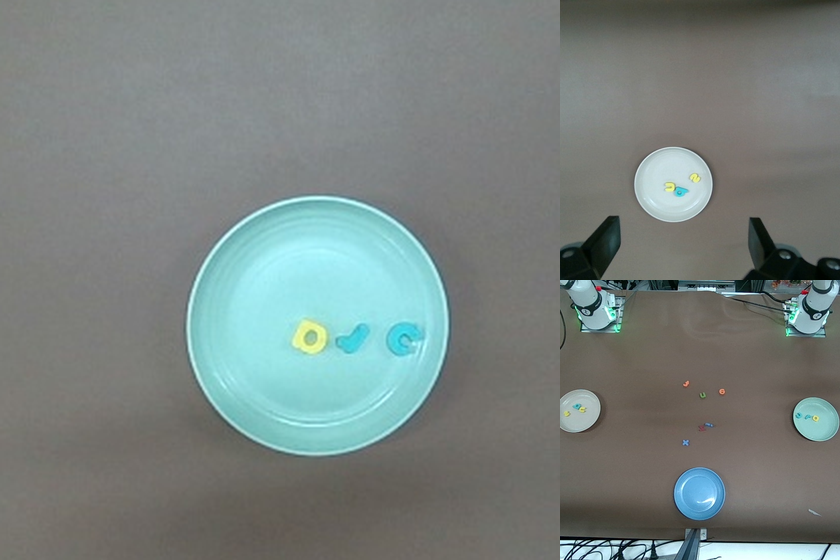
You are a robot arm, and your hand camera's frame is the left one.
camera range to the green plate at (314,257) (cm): 59.9
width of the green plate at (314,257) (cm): 19.8
